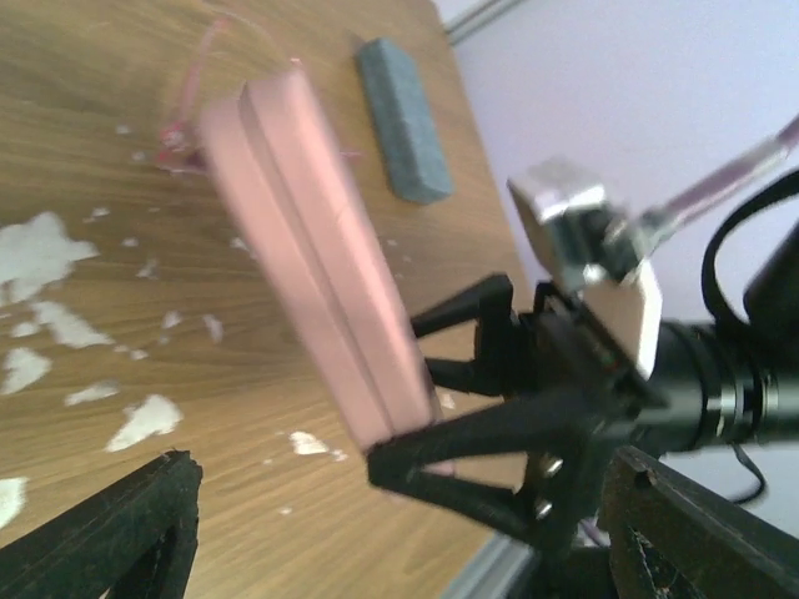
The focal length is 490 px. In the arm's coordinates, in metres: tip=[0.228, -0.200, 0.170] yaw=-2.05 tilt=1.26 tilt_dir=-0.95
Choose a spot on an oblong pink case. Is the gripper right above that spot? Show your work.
Oblong pink case: at (281, 175)
Going straight down, the gripper lands at: (42, 545)
Gap right in the image ≈ -0.025 m (as if seen from straight overhead; perspective puts the point's pixel right of the landing spot)
Gap up in the image ≈ 0.076 m
Image right, in the arm's axes = (cos(yaw), sin(yaw)) = (cos(-2.05), sin(-2.05)) = (-0.461, -0.887)
Image up, in the arm's axes = (-sin(yaw), cos(yaw)) = (0.887, -0.461)
Move = gap right × image right + gap up × image up = -0.025 × (-0.461, -0.887) + 0.076 × (0.887, -0.461) = (0.079, -0.013) m
Goal = tip + move = (0.228, -0.200) + (0.079, -0.013) = (0.307, -0.213) m
Distance to move = √(0.079² + (-0.013)²) = 0.080 m
Lined up (within 0.02 m)? 0.080 ≥ 0.02, so no
